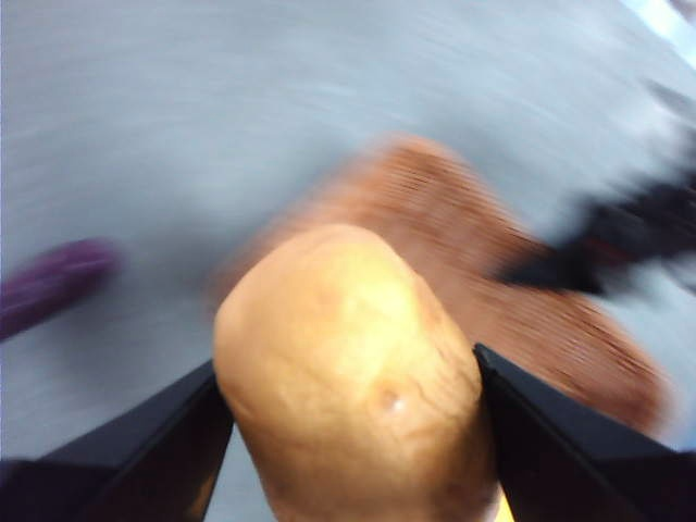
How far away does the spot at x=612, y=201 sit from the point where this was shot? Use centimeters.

35.8cm.

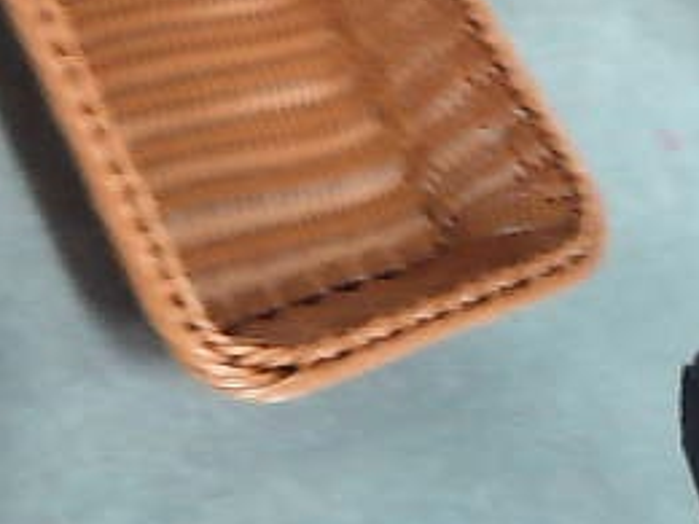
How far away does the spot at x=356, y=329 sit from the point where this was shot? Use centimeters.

38.5cm.

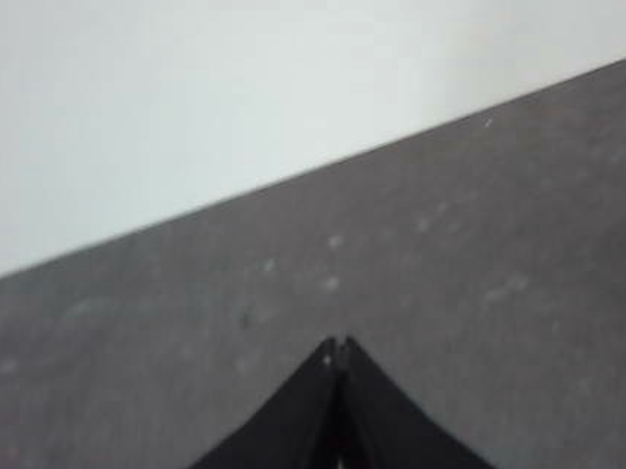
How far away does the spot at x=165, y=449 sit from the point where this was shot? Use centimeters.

44.2cm.

